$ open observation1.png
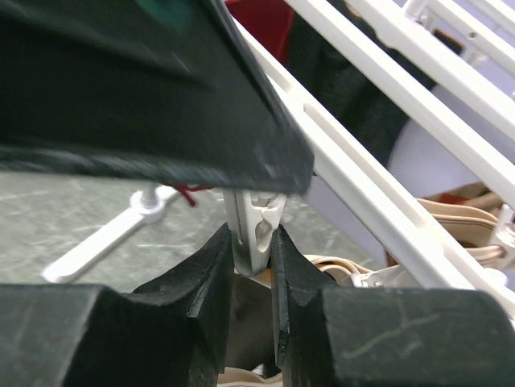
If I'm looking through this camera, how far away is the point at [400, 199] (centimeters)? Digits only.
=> 12.9
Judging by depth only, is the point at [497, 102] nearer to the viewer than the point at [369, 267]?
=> yep
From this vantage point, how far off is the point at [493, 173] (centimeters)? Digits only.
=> 17.9
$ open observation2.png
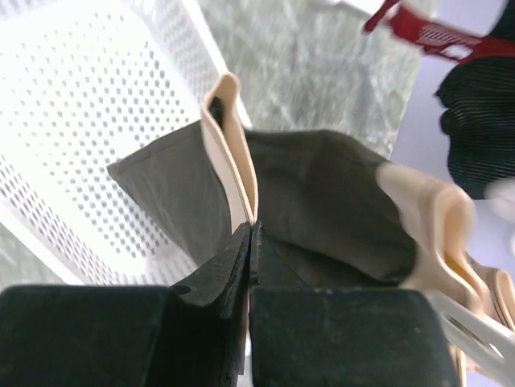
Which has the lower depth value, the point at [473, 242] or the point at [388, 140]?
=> point at [473, 242]
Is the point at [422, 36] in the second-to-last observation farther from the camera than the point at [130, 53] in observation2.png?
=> nope
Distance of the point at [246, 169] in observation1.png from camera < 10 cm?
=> yep
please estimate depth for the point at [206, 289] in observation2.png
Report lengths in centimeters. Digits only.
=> 7.5
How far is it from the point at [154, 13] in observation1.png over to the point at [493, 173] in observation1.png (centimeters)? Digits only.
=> 19.3
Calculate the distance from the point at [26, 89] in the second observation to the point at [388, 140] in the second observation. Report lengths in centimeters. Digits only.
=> 58.5
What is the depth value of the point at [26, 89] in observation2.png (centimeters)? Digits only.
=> 31.1
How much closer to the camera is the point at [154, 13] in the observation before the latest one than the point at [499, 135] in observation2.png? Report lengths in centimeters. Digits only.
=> 34.3
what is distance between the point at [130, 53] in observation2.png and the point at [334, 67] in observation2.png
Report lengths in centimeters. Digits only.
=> 31.4
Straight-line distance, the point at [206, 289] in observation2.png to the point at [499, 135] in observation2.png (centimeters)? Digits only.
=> 47.1
